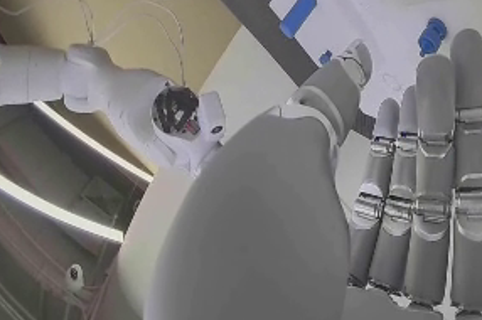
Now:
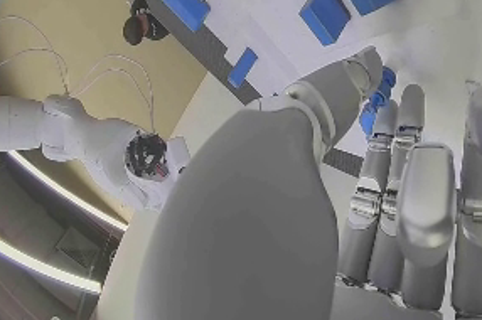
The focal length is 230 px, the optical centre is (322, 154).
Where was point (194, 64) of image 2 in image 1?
[230, 18]
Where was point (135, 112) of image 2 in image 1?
[164, 61]
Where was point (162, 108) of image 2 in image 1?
[193, 59]
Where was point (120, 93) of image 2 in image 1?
[151, 43]
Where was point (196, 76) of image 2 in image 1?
[231, 29]
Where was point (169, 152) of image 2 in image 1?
[201, 108]
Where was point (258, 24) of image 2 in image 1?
out of view
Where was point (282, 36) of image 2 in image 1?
out of view
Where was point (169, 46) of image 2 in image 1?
out of view
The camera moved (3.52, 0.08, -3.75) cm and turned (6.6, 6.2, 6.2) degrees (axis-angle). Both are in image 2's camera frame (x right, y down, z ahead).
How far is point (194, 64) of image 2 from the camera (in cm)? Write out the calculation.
In image 1: (230, 18)
Lens distortion: too large to triangulate
Depth by eye ~ 199.0 cm
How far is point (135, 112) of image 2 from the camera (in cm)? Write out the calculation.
In image 1: (164, 61)
Lens distortion: too large to triangulate
Depth by eye ~ 184.9 cm
